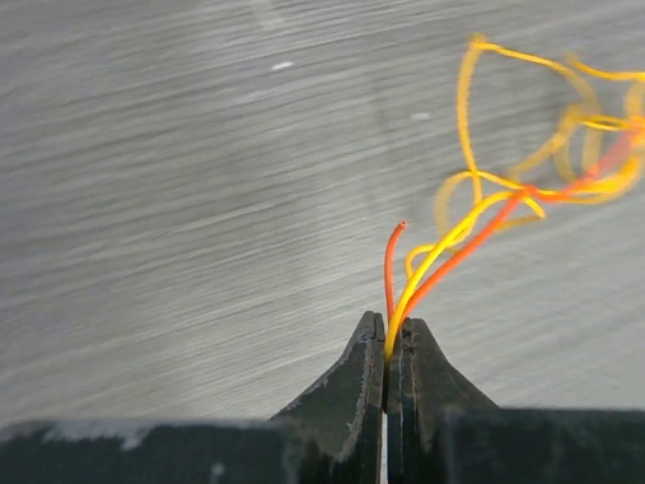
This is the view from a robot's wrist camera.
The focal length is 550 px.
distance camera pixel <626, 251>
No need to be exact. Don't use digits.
two hundred forty-eight millimetres
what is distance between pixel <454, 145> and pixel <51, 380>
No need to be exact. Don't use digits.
one hundred eighty-one millimetres
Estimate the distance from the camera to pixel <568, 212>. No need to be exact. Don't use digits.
two hundred thirty-eight millimetres
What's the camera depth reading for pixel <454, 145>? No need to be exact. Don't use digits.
two hundred twenty-three millimetres
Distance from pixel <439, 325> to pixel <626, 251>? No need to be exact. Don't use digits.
one hundred millimetres
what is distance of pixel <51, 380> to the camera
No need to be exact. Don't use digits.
two hundred twenty-two millimetres
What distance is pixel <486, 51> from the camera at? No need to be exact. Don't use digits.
two hundred sixteen millimetres
